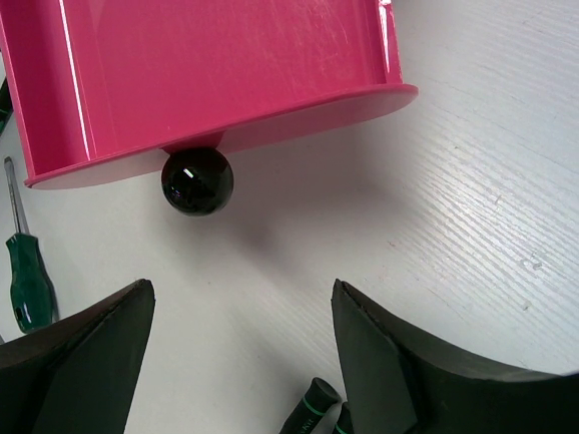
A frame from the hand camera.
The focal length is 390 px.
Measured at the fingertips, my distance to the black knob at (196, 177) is 0.047 m.
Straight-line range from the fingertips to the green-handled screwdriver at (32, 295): 0.274 m.
